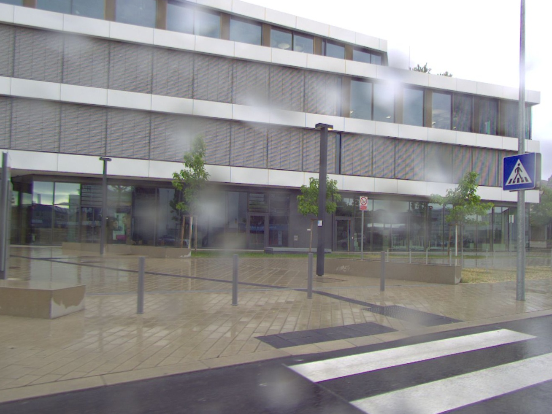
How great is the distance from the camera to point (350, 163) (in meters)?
31.9

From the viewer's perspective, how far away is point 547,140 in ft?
28.7

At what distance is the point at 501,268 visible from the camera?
14868mm

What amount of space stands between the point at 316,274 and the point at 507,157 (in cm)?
575

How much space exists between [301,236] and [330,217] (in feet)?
8.94

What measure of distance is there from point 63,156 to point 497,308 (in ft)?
83.2

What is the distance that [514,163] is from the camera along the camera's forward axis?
9.27m

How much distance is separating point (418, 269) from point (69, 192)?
23.9 metres

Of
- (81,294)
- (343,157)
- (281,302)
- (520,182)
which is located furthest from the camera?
(343,157)

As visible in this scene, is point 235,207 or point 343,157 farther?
point 235,207

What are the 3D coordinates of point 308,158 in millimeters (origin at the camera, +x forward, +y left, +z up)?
(30920, -2420, 3403)

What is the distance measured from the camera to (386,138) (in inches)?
1297

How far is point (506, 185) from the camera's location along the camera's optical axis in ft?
30.8

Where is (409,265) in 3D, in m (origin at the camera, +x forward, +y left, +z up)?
(11.97, -3.85, -1.63)

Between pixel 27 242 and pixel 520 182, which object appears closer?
pixel 520 182

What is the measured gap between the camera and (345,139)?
3193cm

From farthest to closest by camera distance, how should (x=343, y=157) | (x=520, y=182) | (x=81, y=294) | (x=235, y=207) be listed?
(x=235, y=207) > (x=343, y=157) > (x=520, y=182) > (x=81, y=294)

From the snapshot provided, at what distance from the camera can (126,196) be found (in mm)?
28273

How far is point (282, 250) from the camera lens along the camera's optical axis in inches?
950

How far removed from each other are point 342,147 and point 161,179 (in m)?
13.6

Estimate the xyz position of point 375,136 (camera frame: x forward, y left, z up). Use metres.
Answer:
(32.76, -7.75, 5.25)

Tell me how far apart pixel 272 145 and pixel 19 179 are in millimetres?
17188

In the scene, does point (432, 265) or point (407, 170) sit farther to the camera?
point (407, 170)
